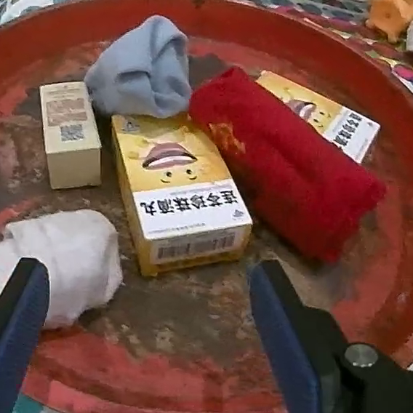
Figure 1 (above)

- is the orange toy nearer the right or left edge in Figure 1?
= right
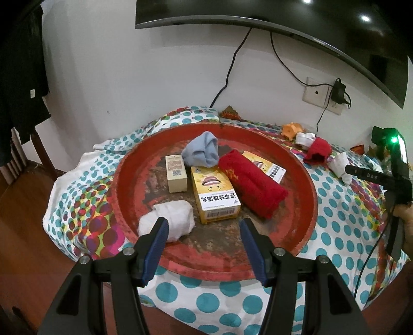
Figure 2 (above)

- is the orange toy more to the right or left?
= right
